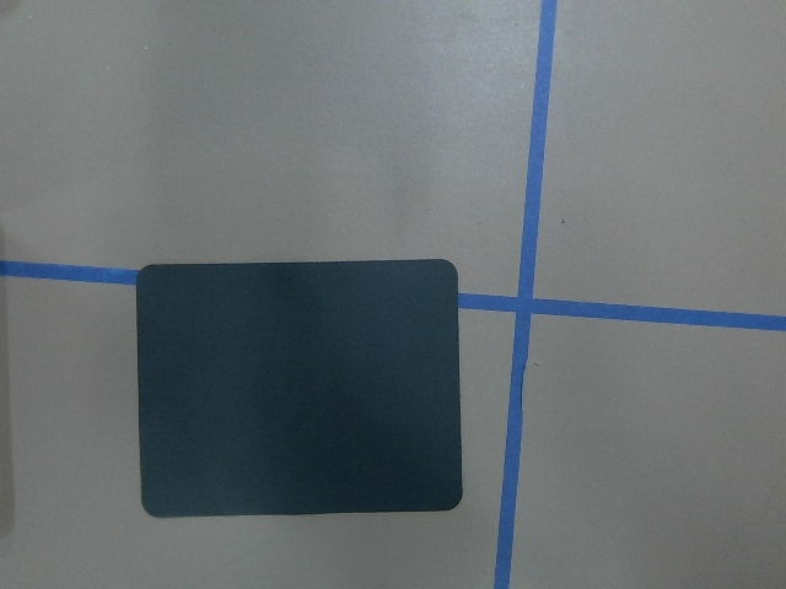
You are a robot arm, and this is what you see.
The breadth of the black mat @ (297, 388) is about 21 centimeters.
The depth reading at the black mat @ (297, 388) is 37 centimeters.
